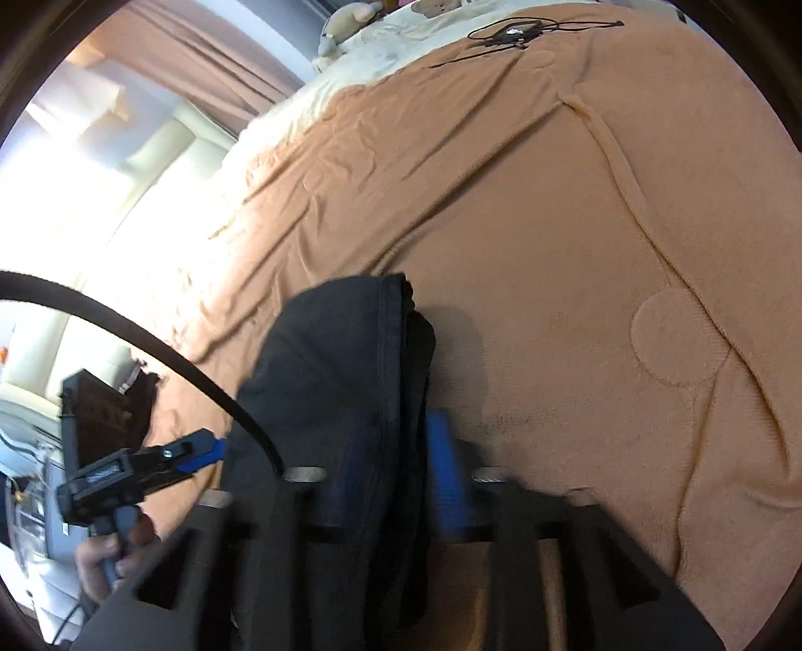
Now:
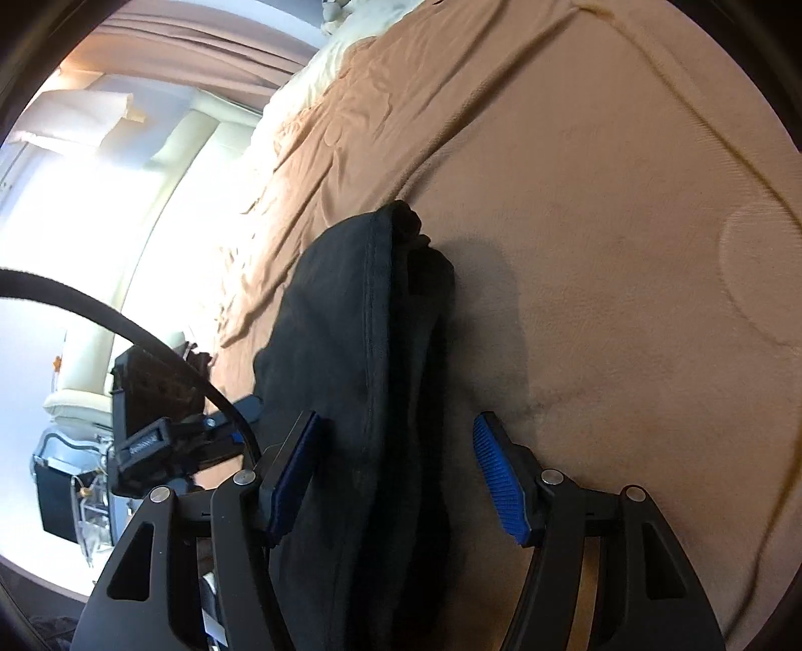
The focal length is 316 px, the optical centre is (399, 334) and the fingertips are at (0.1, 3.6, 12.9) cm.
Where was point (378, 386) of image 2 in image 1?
[393, 414]
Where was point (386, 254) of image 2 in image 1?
[397, 317]
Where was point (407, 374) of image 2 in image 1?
[409, 405]
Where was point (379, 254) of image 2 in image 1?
[392, 316]
